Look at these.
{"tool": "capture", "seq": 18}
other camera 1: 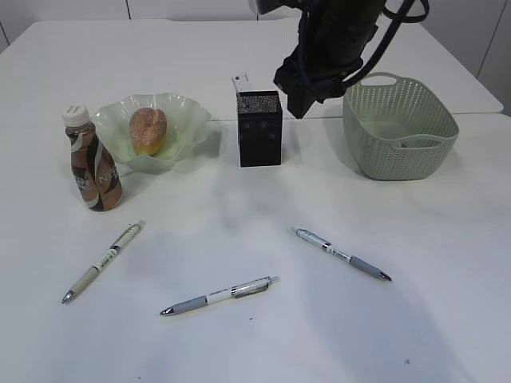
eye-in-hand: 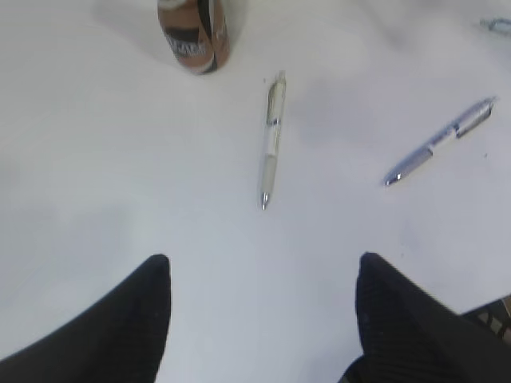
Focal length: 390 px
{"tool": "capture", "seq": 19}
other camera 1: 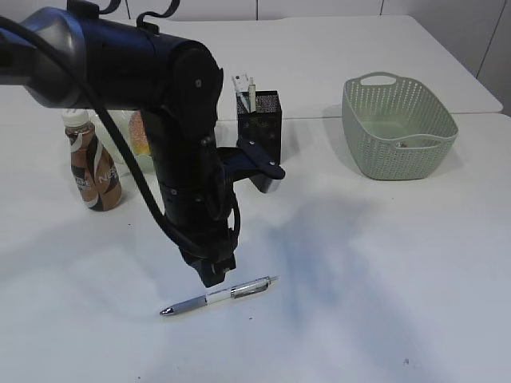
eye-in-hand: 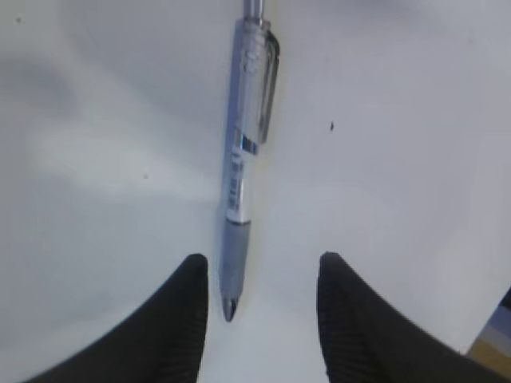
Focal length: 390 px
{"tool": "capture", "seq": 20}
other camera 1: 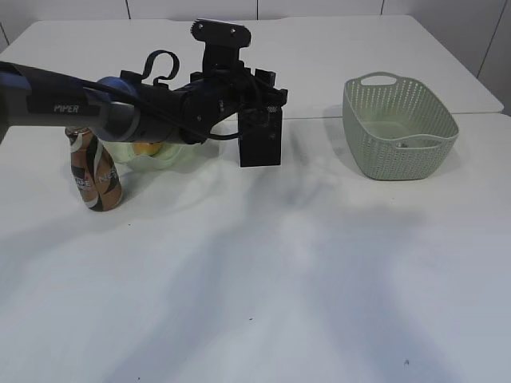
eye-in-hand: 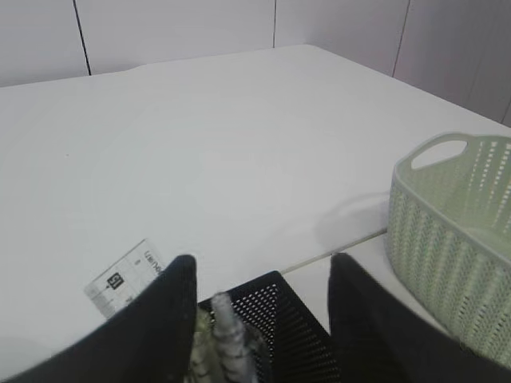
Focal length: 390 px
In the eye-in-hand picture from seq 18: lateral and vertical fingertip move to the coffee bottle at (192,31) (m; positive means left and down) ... (0.06, -0.07)
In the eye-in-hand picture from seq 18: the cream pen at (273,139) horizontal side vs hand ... right
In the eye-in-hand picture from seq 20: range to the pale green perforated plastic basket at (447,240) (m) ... 0.25
